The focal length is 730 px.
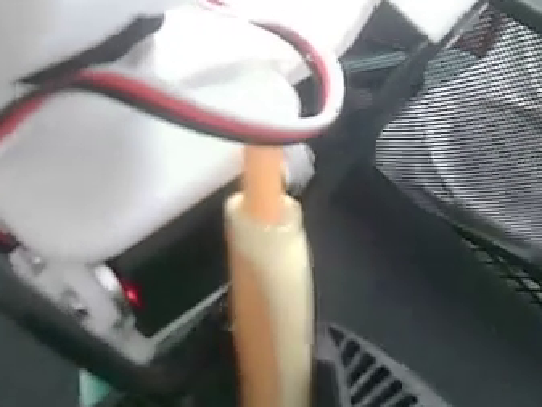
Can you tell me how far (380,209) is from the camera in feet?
1.70

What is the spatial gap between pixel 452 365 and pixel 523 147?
0.30 metres

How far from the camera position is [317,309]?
431 millimetres

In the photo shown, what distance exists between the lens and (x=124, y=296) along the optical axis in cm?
12.9

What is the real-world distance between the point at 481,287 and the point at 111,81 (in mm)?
408

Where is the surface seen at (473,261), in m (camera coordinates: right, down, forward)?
(0.141, 0.040, 0.498)

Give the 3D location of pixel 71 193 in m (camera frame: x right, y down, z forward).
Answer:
(-0.032, -0.001, 0.121)

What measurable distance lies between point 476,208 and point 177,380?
63.6 centimetres

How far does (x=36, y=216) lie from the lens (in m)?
0.12

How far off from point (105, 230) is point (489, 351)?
36.7cm

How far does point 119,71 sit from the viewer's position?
0.382ft

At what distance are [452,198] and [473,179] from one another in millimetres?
34

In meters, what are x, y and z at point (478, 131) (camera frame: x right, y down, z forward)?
(0.198, -0.069, 0.690)

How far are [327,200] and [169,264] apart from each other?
38.4 centimetres

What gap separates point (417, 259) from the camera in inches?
19.15

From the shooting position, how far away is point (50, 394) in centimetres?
35.0

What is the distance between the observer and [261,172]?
0.376ft

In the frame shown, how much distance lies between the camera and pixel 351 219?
0.50 metres
